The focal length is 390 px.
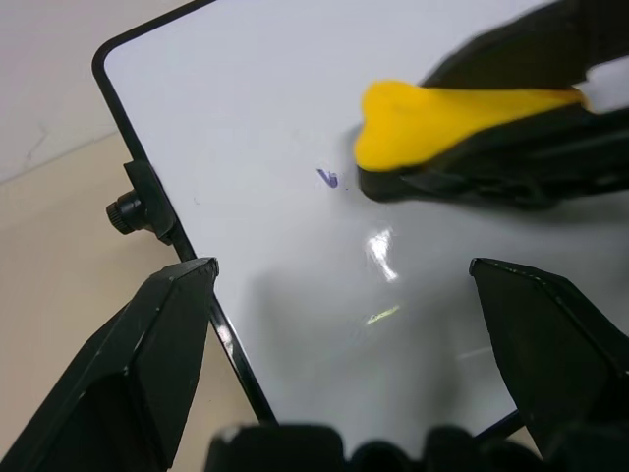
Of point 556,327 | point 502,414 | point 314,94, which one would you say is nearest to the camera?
point 556,327

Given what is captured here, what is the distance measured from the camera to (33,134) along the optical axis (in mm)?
240

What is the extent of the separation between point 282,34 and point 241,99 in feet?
0.112

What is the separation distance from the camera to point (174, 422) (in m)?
0.073

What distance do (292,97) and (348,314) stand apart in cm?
8.3

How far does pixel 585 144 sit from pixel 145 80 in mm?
146

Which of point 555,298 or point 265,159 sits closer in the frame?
point 555,298

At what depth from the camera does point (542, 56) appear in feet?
0.342

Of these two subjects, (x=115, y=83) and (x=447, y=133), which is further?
(x=115, y=83)

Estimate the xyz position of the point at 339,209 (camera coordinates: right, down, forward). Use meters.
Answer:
(0.009, -0.010, 0.132)

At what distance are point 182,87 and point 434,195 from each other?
0.102 meters

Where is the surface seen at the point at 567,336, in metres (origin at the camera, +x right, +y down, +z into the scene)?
(0.046, 0.018, 0.070)

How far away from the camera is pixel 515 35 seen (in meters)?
0.102

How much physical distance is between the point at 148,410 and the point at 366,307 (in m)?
0.072

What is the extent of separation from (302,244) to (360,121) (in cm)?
5.2

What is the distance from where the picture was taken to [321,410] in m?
0.111

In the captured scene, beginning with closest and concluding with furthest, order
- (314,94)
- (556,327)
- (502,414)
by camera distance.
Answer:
(556,327)
(502,414)
(314,94)

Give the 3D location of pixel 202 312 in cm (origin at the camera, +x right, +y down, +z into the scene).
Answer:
(-2.7, 1.8, 9.4)

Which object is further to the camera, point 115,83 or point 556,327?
point 115,83

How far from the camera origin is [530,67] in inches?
4.24

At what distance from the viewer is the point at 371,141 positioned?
0.384ft

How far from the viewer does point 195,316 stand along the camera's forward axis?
86 millimetres

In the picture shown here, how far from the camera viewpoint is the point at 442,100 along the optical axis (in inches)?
4.68
